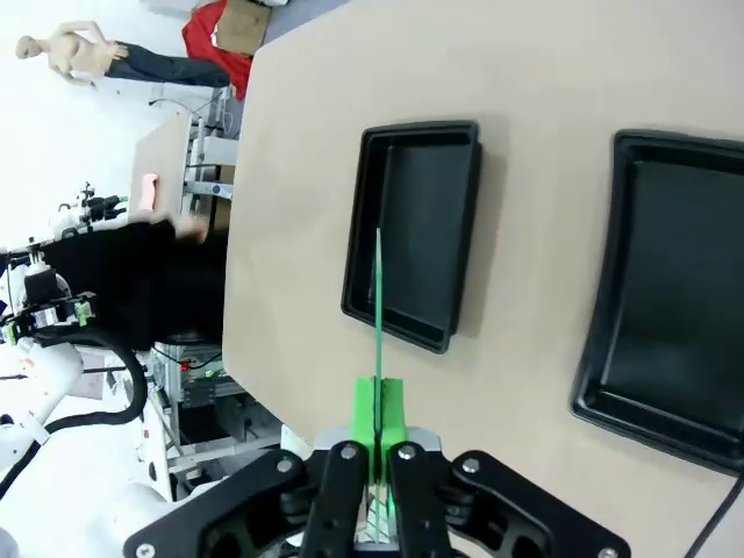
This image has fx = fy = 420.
End to end, the tray at (416, 174) spans about 189 millimeters.
The depth at the tray at (416, 174) is 383 millimeters.
